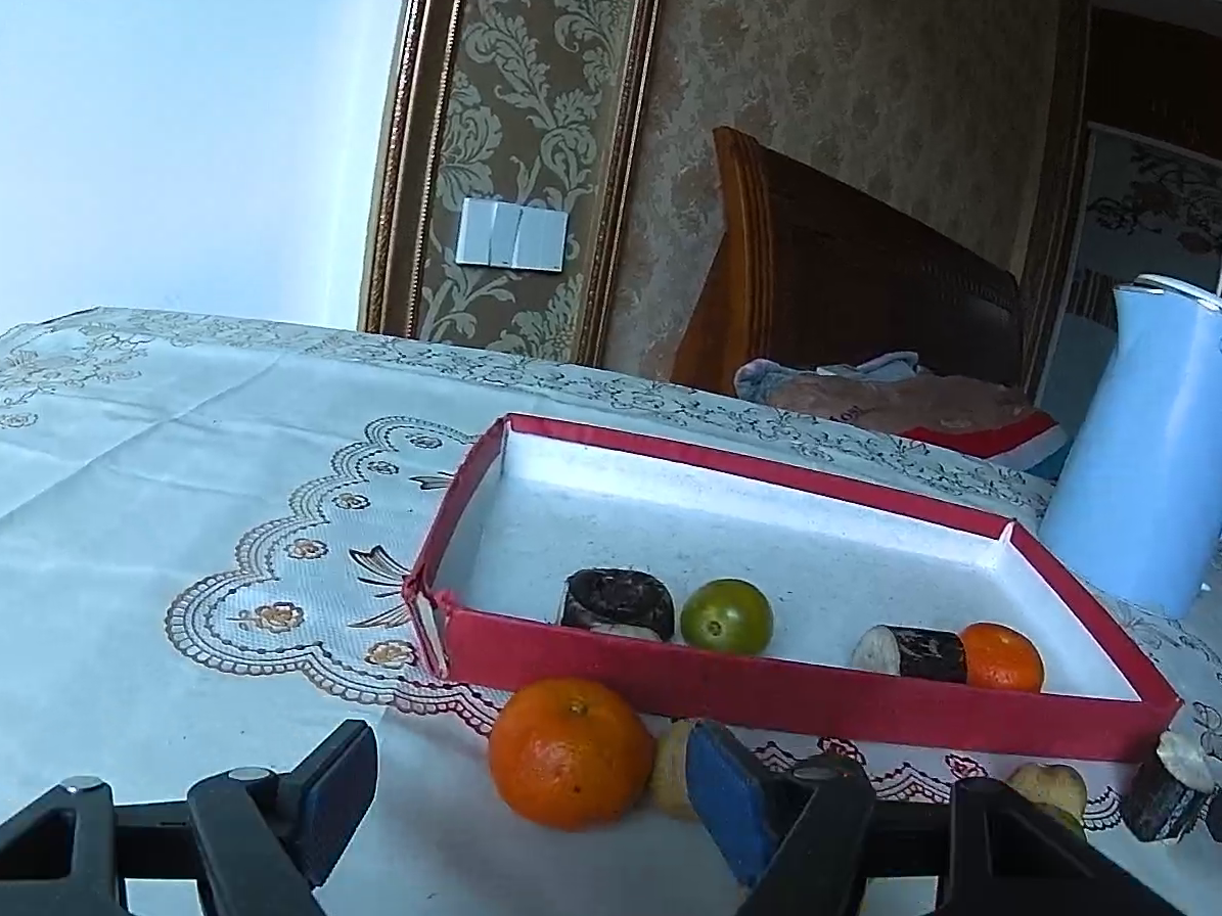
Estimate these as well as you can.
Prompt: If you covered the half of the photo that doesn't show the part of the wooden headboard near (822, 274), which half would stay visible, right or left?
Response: right

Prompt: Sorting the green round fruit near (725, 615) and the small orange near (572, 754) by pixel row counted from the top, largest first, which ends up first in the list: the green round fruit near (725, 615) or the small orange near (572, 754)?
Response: the small orange

